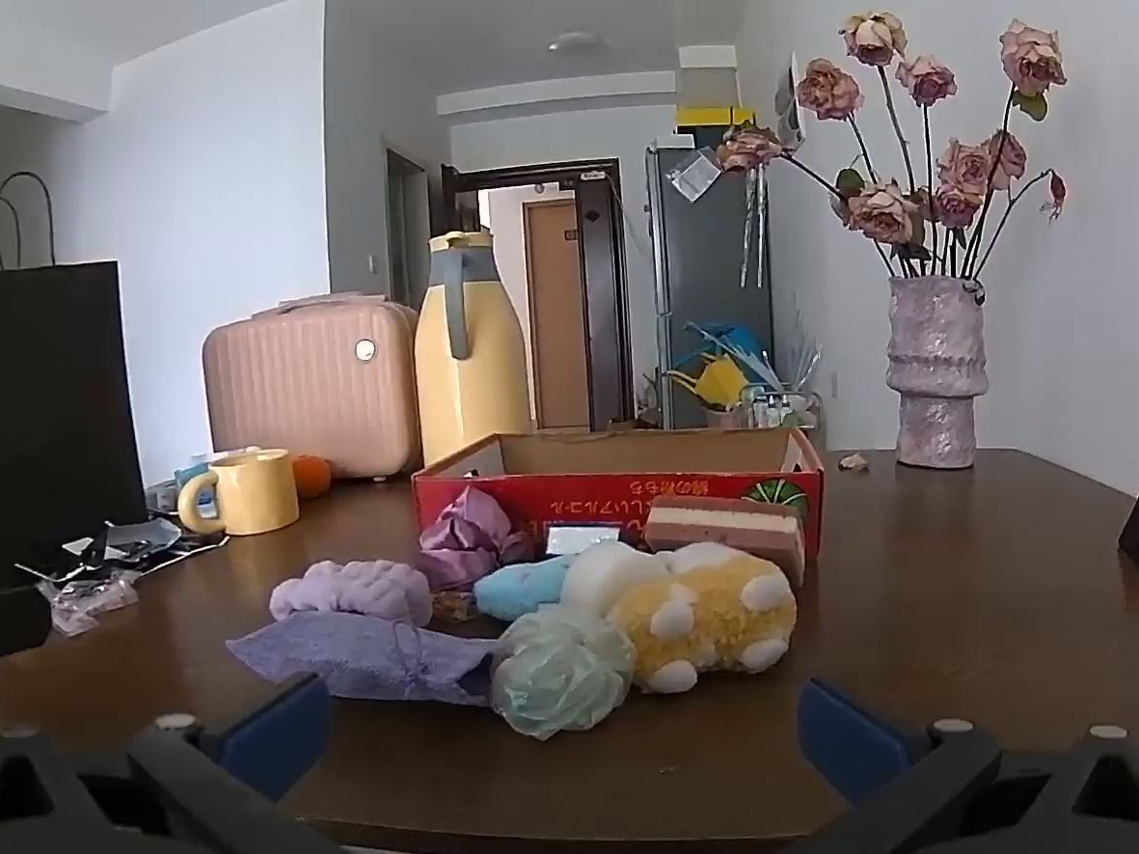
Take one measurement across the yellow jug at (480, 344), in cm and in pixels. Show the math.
Physical size ≈ 13.3 cm
Edges: (415, 350), (523, 341)
Apparent size = √((523 − 415)² + (350 − 341)²) = 108 px
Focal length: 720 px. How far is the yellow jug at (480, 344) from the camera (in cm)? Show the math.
Distance from the camera = focal length × physical size ÷ apparent size = 720 × 13.3 ÷ 108 = 88.7 cm
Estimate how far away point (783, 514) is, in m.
0.444
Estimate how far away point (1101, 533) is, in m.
0.534
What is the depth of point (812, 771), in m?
0.279
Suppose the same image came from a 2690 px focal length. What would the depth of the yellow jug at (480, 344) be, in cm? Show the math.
Distance from the camera = focal length × physical size ÷ apparent size = 2690 × 13.3 ÷ 108 = 331.3 cm
